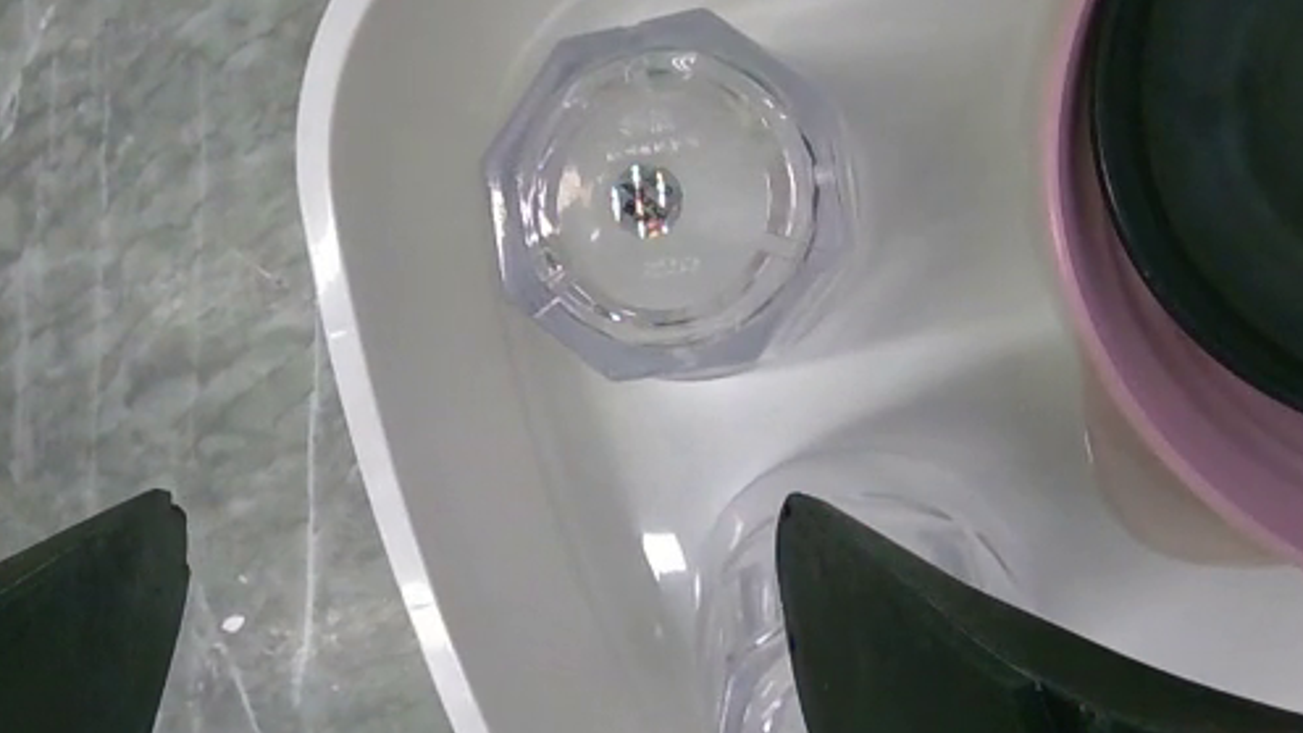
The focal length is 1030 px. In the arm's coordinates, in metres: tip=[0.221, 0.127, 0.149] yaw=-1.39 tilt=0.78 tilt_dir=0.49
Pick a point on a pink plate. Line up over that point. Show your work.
Pink plate: at (1259, 461)
Spot straight below the gripper: (650, 394)
Gap right in the image ≈ 0.131 m
Gap up in the image ≈ -0.004 m
Image right, in the arm's axes = (cos(yaw), sin(yaw)) = (cos(-1.39), sin(-1.39)) = (0.180, -0.984)
Image up, in the arm's axes = (-sin(yaw), cos(yaw)) = (0.984, 0.180)
Move = gap right * image right + gap up * image up = 0.131 * (0.180, -0.984) + (-0.004) * (0.984, 0.180) = (0.020, -0.130) m
New position = tip + move = (0.221, 0.127) + (0.020, -0.130) = (0.241, -0.003) m
Distance to move = sqrt(0.020^2 + (-0.130)^2) = 0.132 m
Lined up already (within 0.02 m)? 0.132 >= 0.02, so no
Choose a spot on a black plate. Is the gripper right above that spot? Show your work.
Black plate: at (1217, 9)
Spot straight below the gripper: (650, 394)
Gap right in the image ≈ 0.116 m
Gap up in the image ≈ 0.086 m
Image right, in the arm's axes = (cos(yaw), sin(yaw)) = (cos(-1.39), sin(-1.39)) = (0.180, -0.984)
Image up, in the arm's axes = (-sin(yaw), cos(yaw)) = (0.984, 0.180)
Move = gap right * image right + gap up * image up = 0.116 * (0.180, -0.984) + 0.086 * (0.984, 0.180) = (0.106, -0.099) m
New position = tip + move = (0.221, 0.127) + (0.106, -0.099) = (0.327, 0.028) m
Distance to move = sqrt(0.106^2 + (-0.099)^2) = 0.145 m
Lined up (within 0.02 m)? 0.145 >= 0.02, so no
